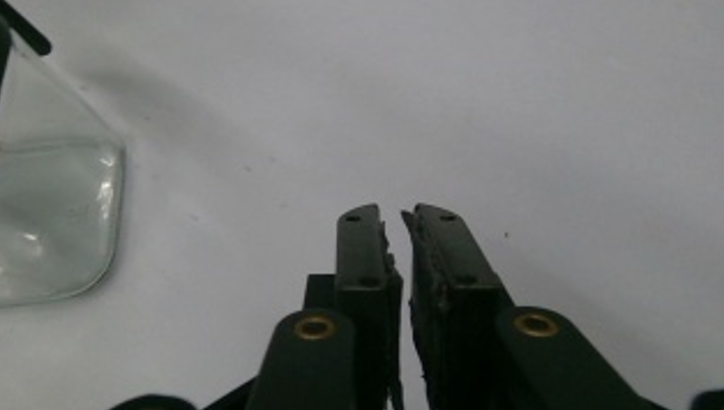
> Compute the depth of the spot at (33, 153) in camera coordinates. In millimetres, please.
209 mm
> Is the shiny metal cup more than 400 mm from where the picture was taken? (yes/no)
not in this picture
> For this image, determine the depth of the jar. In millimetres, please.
203 mm
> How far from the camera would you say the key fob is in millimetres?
no key fob in view
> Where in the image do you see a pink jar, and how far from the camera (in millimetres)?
pink jar not visible
